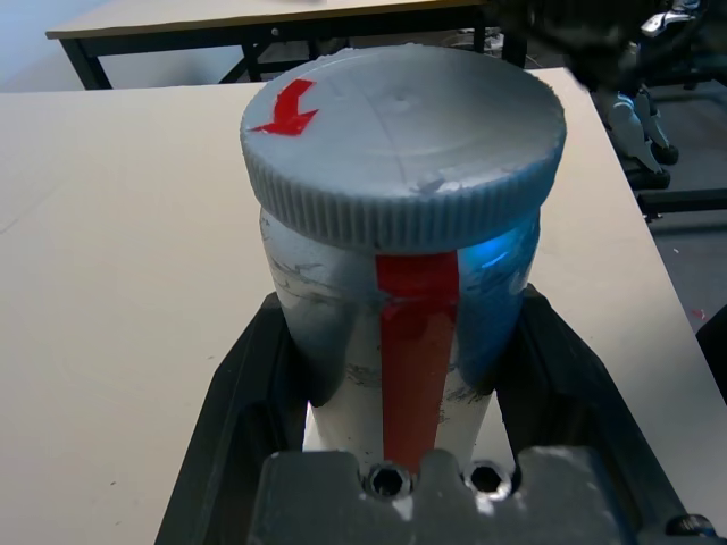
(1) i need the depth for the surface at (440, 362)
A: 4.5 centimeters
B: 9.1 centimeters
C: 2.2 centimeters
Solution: B
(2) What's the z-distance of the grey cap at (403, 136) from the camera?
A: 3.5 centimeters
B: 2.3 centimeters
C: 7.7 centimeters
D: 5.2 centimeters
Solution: C
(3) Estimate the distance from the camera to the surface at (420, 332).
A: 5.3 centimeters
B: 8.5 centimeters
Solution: B
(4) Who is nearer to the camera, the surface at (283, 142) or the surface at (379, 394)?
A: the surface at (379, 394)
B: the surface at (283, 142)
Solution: B
